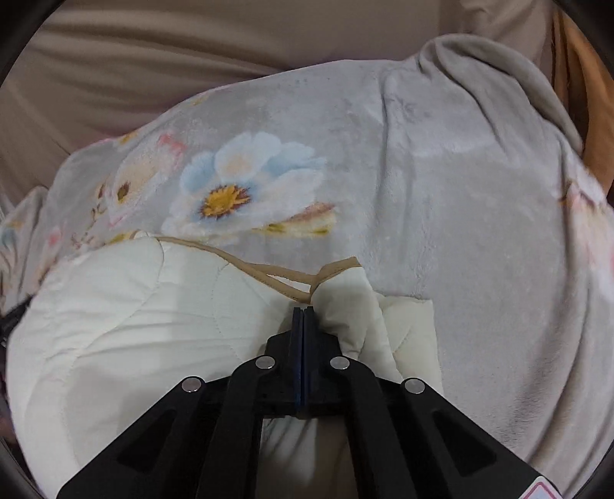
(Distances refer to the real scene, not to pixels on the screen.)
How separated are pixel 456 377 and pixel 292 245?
0.457 feet

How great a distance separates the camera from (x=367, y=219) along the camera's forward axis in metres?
0.169

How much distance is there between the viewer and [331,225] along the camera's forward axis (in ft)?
0.568

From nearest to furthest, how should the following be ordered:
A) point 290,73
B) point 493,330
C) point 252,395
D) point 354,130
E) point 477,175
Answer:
1. point 252,395
2. point 493,330
3. point 477,175
4. point 354,130
5. point 290,73

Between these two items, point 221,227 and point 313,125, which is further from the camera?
point 313,125

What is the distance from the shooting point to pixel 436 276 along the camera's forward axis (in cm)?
13.5

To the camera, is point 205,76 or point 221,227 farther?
point 205,76

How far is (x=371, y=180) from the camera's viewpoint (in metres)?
0.188

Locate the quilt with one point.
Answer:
(134, 326)

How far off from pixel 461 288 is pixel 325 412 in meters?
0.117

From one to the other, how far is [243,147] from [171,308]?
0.191 m

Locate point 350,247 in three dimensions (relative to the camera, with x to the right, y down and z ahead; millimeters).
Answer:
(29, -8, 159)

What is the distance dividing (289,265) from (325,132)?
6.37 inches

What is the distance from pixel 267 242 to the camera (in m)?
0.175

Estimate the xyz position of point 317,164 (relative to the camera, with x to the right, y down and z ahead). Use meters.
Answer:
(0.009, -0.089, 0.212)

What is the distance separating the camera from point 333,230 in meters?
0.170

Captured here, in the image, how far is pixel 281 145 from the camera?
0.235 meters

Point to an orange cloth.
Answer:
(591, 115)

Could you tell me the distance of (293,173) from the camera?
0.701 feet

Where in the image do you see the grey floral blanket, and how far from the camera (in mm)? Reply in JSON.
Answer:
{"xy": [480, 230], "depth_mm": 146}
